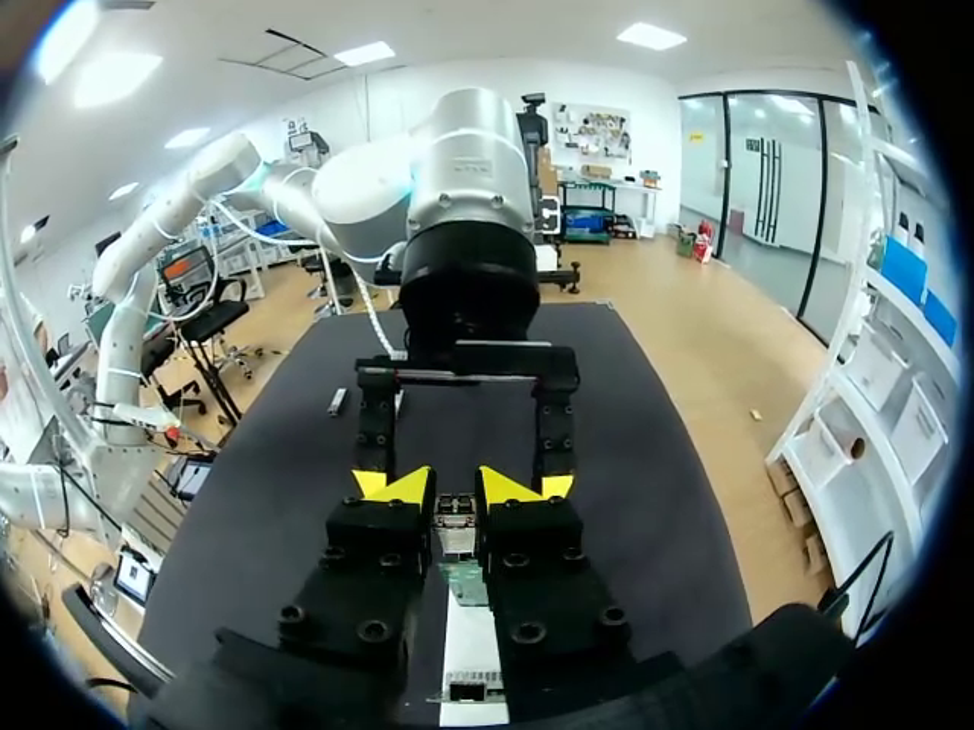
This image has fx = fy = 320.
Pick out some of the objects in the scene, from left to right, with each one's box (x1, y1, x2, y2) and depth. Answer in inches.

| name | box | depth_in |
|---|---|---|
| cardboard box | [539, 148, 559, 196] | 105.5 |
| blue box | [565, 208, 609, 233] | 127.9 |
| cardboard box | [581, 164, 612, 179] | 124.6 |

